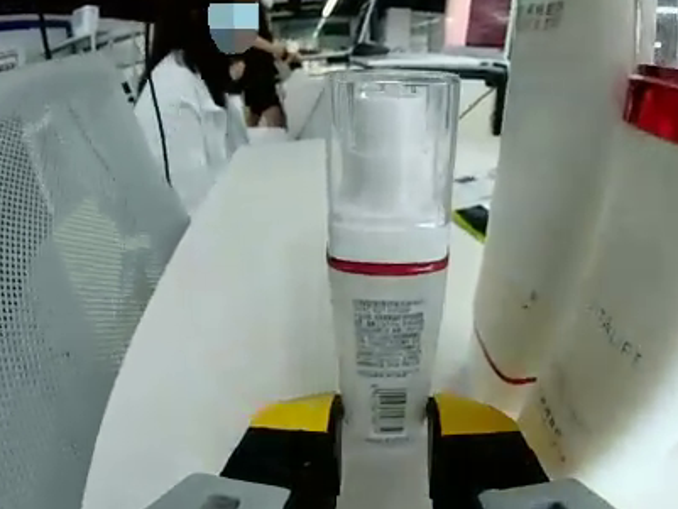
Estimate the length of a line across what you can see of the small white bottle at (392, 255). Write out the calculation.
Physical size: about 2.5 cm
Edge pixels: (328, 254), (447, 257)
Size in pixels = sqrt((447 - 328)^2 + (257 - 254)^2) = 119 px
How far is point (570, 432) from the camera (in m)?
0.06
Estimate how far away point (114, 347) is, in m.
0.16
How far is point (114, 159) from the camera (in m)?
0.21
